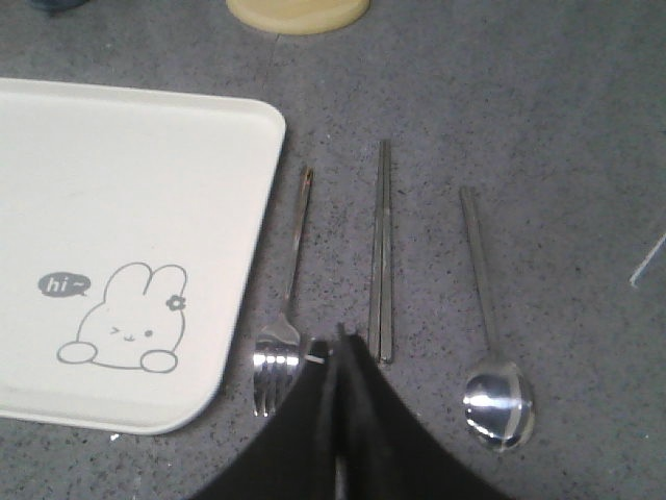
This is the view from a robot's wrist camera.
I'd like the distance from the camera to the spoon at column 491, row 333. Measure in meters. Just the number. 0.297
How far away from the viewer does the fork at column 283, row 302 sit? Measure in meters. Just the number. 0.310
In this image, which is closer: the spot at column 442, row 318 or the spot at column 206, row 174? spot at column 442, row 318
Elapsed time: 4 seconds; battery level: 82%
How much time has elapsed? 4 seconds
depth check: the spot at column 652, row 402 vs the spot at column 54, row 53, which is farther spot at column 54, row 53
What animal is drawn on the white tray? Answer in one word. Rabbit
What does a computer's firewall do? Filters network traffic
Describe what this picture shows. A white tray with a cartoon drawing lies on a dark speckled surface beside a fork, a pair of chopsticks and a spoon, with a dark gripper at the bottom edge.
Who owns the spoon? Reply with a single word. Unknown
